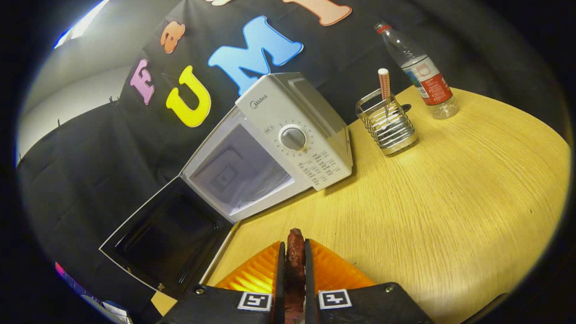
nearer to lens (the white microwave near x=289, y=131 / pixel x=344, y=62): The white microwave near x=289, y=131.
